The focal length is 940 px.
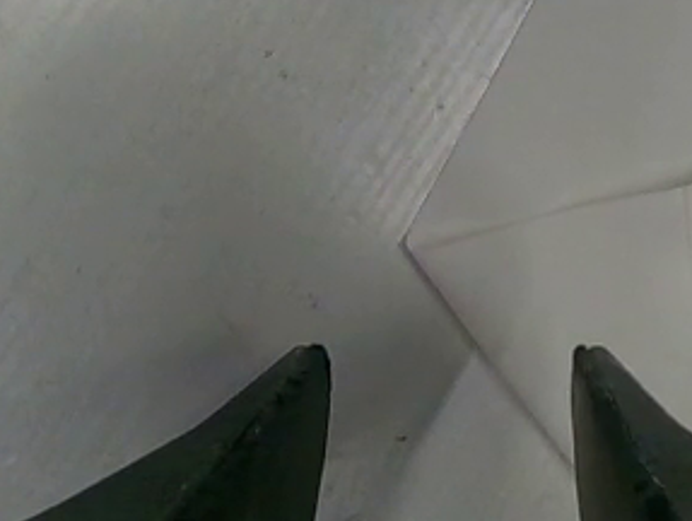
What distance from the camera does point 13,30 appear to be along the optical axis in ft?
0.477

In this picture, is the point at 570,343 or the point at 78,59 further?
the point at 570,343

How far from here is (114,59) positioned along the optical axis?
0.149m

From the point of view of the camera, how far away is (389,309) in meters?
0.165

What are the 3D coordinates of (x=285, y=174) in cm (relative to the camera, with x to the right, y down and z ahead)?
(-0.9, -1.4, 15.7)

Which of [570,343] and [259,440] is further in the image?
[570,343]

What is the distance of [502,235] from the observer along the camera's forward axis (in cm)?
16.6

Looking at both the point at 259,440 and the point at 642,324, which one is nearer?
the point at 259,440

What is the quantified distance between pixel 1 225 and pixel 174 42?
0.038 metres

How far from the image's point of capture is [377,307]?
0.165 meters

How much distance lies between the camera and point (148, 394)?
16.0 centimetres

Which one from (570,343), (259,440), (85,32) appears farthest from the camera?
(570,343)

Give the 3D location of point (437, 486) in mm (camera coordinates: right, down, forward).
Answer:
(17, 41, 174)

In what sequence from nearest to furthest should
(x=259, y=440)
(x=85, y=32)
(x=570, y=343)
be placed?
(x=259, y=440) < (x=85, y=32) < (x=570, y=343)

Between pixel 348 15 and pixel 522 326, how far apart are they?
0.063m

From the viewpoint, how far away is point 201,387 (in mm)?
161

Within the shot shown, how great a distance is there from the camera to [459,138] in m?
0.161

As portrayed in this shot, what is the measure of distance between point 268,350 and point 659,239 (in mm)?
75

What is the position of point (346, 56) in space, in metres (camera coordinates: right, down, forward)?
(0.000, -0.033, 0.155)

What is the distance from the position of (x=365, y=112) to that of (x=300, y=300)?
3.3cm

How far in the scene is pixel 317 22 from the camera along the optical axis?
0.153 metres

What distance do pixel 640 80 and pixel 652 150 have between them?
0.044 ft
